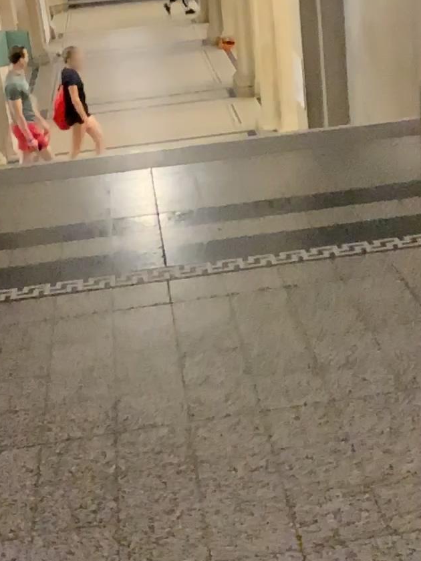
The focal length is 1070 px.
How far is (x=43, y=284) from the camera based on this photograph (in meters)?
3.96

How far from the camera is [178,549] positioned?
8.00ft

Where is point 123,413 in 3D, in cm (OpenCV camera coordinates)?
(-24, 37, 302)

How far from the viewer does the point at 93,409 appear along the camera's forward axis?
10.1ft

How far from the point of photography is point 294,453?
2.74 m

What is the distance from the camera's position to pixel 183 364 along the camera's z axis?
3.26 metres

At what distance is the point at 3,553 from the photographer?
97.9 inches

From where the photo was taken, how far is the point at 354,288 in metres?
3.63

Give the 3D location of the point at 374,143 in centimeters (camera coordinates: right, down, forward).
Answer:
(73, -61, 471)

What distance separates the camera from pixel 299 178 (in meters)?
4.58

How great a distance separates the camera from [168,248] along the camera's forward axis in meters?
4.15
